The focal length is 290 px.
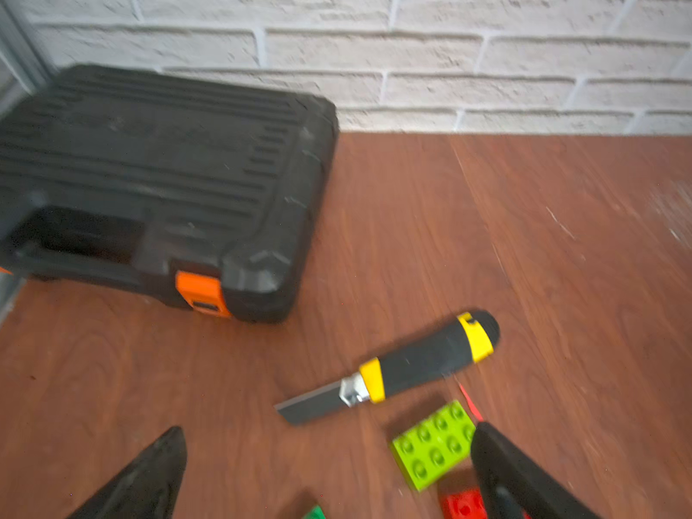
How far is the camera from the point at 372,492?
21.6 cm

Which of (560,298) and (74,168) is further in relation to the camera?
(560,298)

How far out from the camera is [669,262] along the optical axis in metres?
0.360

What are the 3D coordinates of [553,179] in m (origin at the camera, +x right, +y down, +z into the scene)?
(0.295, -0.106, 0.432)

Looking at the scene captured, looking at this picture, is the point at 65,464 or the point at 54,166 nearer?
the point at 65,464

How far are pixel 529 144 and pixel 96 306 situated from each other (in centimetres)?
61.2

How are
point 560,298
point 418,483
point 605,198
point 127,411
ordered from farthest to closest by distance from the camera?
1. point 605,198
2. point 560,298
3. point 127,411
4. point 418,483

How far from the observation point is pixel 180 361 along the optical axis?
0.257m

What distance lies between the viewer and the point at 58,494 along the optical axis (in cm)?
19.9

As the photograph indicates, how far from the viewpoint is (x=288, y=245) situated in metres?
0.241

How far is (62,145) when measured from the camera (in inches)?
11.01

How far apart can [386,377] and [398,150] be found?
0.322 metres

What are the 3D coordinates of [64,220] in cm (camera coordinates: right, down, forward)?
(-25.7, -3.3, 25.4)

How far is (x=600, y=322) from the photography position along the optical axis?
0.310 meters

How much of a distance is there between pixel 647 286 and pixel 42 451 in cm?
59.6

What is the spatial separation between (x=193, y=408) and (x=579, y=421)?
33.0 cm

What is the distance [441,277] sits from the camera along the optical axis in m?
0.326
